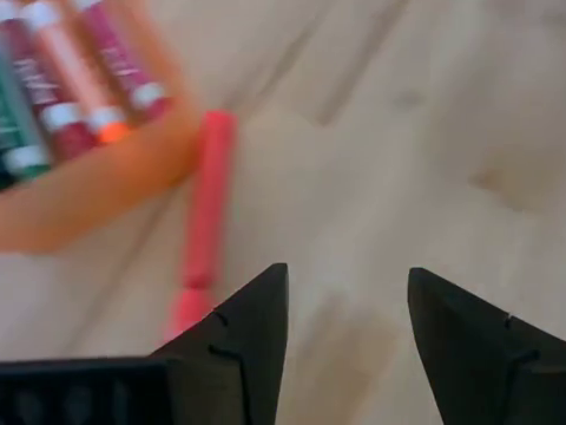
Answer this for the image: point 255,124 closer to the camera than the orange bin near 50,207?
no
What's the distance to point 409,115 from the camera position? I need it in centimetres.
22.9 centimetres
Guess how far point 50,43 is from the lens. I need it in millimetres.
226 millimetres
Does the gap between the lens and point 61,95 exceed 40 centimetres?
no
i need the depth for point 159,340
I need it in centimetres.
19.8 centimetres
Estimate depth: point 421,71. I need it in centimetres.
23.7 centimetres
